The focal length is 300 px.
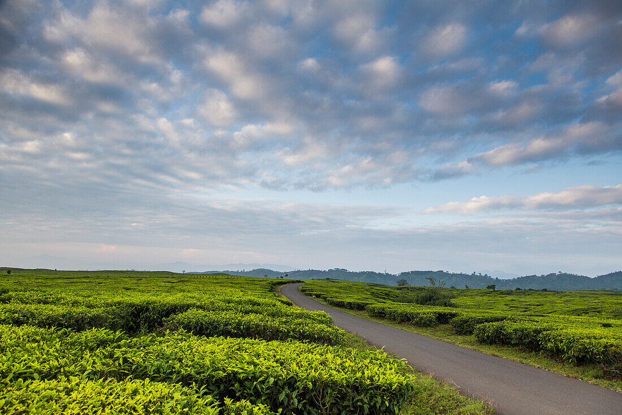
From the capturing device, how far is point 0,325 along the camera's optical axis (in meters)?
6.17

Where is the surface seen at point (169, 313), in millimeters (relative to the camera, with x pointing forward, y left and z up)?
(10625, 4939, -3722)

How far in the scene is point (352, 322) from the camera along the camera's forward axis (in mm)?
19062

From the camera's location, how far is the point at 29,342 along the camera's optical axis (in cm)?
482

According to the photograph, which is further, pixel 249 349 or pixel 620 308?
pixel 620 308

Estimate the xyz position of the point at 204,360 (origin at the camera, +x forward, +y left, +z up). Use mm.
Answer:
(4488, 1568, -2258)

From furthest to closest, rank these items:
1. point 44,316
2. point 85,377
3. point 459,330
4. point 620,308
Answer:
point 620,308 → point 459,330 → point 44,316 → point 85,377

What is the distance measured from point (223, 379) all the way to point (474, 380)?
7.43 meters

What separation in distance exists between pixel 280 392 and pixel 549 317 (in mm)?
21245

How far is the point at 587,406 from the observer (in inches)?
274

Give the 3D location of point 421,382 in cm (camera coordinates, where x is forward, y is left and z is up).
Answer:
(787, -287, -453)

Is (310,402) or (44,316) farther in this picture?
(44,316)

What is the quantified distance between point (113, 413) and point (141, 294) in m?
13.5

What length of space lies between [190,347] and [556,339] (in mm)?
12448

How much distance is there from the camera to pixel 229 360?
14.6 feet

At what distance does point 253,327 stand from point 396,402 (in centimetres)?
460

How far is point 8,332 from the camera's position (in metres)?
5.21

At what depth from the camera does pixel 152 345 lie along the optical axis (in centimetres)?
515

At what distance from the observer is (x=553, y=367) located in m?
10.1

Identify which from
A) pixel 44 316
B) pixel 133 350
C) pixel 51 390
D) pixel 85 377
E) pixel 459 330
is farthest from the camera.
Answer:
pixel 459 330

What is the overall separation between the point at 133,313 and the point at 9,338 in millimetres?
5330

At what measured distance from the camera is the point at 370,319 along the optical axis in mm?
22156

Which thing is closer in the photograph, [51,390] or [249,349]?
[51,390]
